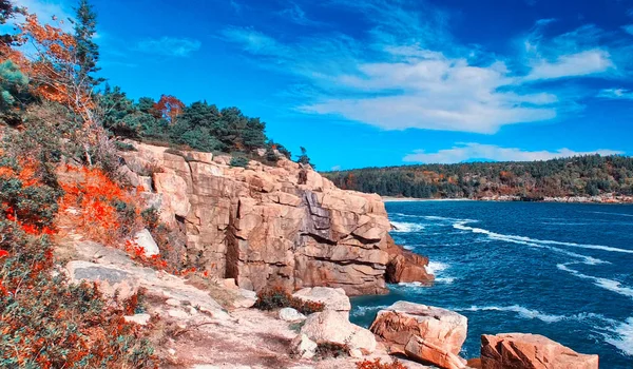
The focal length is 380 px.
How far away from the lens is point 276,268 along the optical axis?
28.2 meters

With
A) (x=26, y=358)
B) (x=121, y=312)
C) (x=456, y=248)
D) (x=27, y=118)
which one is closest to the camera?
(x=26, y=358)

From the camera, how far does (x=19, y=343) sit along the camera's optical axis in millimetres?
4562

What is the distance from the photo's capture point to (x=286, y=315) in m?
11.4

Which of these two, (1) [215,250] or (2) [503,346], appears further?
(1) [215,250]

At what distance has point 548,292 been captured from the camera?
30.0m

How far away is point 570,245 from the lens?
49.3 m

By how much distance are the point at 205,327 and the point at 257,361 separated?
1.85 meters

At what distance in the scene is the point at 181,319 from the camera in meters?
8.93

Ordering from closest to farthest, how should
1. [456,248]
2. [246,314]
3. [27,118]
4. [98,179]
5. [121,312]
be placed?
[121,312], [246,314], [98,179], [27,118], [456,248]

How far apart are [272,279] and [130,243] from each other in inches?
640

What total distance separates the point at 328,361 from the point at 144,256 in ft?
24.4

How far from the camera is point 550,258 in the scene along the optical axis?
136 feet

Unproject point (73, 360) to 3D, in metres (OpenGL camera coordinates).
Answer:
(-3.12, -2.25, -4.87)

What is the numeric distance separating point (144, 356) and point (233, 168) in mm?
24033

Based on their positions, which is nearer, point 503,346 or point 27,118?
point 503,346

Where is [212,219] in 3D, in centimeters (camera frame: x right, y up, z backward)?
(-746, -254, -2722)

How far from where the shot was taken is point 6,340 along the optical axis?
4.32 metres

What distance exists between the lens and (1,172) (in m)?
10.1

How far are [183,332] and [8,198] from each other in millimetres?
5858

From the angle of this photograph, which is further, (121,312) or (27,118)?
(27,118)

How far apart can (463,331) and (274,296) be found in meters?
5.83

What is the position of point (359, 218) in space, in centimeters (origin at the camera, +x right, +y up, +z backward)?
(354, -284, -3139)
